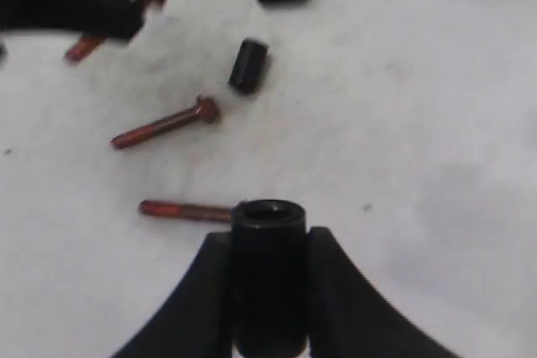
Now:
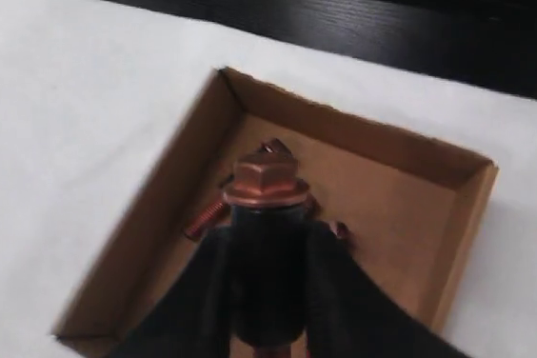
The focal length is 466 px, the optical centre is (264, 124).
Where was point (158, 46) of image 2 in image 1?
out of view
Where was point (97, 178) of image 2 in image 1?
out of view
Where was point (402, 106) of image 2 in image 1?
out of view
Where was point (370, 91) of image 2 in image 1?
out of view
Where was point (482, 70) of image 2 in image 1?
out of view
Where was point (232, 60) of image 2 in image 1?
out of view
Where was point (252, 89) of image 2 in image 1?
out of view
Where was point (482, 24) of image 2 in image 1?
out of view
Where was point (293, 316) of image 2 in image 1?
on the gripper
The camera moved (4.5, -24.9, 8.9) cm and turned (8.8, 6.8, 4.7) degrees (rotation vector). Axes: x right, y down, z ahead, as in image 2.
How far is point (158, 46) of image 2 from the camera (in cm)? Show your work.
Same point in image 1: out of view, so can't triangulate
Depth by eye ~ 31.6 cm
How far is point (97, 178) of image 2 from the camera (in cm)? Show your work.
Same point in image 1: out of view, so can't triangulate
Depth by eye ~ 29.2 cm
